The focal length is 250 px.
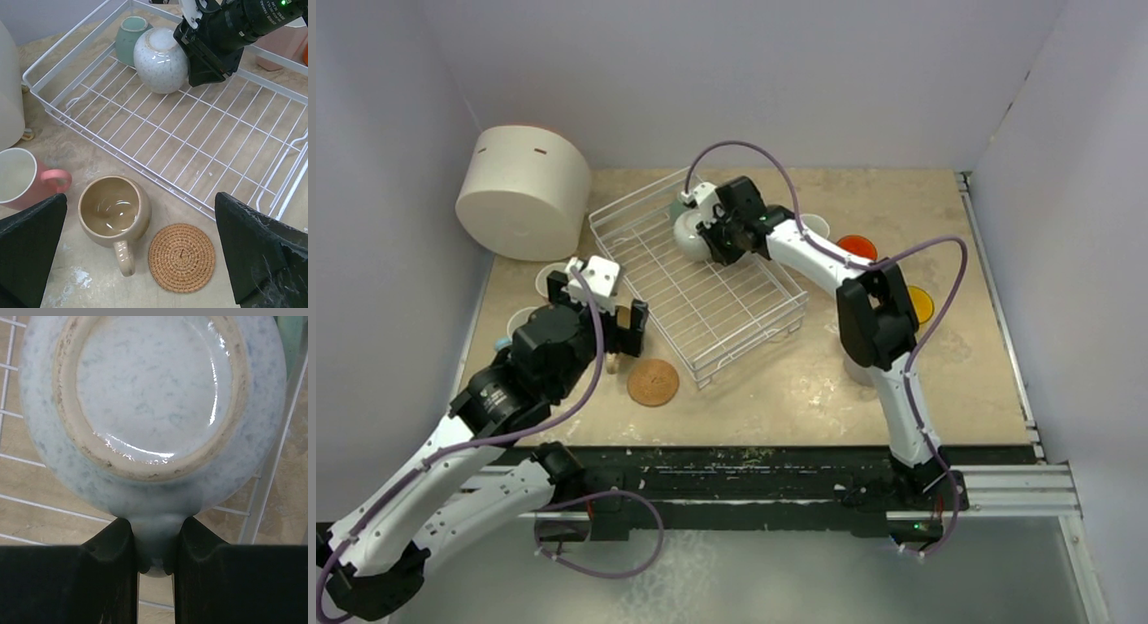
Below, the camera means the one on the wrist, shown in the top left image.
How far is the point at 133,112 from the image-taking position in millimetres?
489

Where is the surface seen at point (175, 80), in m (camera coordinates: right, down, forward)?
(0.036, -0.122, 0.417)

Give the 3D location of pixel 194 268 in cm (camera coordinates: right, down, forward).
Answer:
(5.9, 16.8, 36.2)

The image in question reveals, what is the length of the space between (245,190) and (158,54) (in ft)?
0.850

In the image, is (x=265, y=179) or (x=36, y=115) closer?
(x=265, y=179)

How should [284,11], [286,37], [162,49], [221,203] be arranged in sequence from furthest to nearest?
[286,37]
[162,49]
[284,11]
[221,203]

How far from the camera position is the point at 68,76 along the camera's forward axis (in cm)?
54.8

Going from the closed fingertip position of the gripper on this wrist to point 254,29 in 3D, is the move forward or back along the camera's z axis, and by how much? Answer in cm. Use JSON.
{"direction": "forward", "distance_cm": 13.9}

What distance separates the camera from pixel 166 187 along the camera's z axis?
16.60 inches

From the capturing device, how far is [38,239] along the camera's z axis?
11.0 cm

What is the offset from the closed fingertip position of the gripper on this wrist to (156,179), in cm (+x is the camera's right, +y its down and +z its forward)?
(1.2, 1.8, 28.0)

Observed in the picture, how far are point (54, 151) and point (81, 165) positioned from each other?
64 mm

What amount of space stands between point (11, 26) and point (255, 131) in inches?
22.95

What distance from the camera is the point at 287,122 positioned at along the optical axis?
0.454m

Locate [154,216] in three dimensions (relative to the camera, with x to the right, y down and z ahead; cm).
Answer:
(0.1, 10.1, 40.5)

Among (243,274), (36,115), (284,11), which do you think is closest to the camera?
(243,274)

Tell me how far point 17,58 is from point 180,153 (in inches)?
13.51

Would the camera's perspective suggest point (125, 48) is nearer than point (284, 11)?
No

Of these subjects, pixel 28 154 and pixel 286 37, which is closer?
pixel 28 154

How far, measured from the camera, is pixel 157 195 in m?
0.419

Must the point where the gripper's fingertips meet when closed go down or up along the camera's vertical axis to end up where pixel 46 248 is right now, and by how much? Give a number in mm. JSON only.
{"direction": "down", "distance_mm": 19}

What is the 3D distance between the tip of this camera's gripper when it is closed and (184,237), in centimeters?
26.1

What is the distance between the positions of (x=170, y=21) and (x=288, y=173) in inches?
17.06

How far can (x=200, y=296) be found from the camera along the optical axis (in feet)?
1.152

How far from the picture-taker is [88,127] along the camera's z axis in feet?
1.597

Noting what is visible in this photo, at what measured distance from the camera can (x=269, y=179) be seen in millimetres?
413

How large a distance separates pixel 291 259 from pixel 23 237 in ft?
0.311
